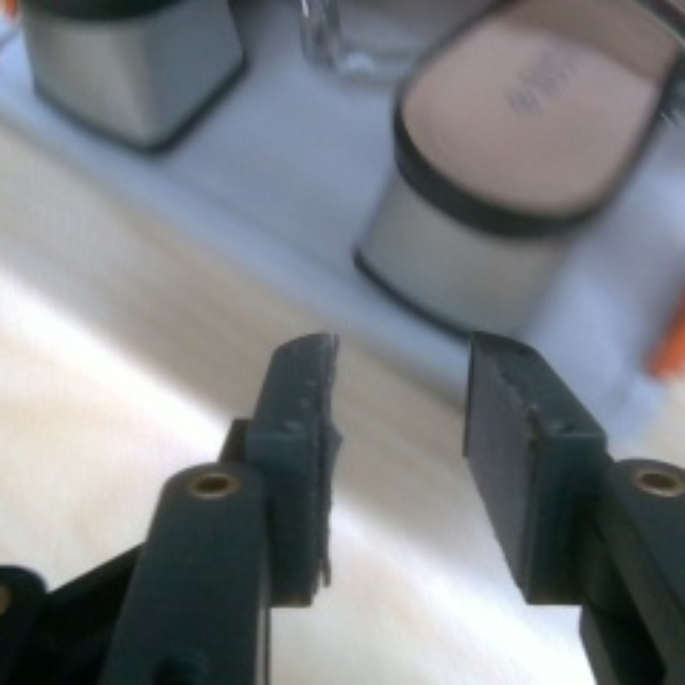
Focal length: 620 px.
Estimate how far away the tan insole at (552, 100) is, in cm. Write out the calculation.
True span ≈ 4.7 cm
Edges: (455, 40), (634, 152)
Apparent span = √((634 - 455)² + (152 - 40)²) = 211 px
Depth = focal length × true span / apparent span = 620 × 4.7 / 211 = 13.8 cm
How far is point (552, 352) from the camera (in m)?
0.165
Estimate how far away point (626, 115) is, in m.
0.133
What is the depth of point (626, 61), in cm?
14.2
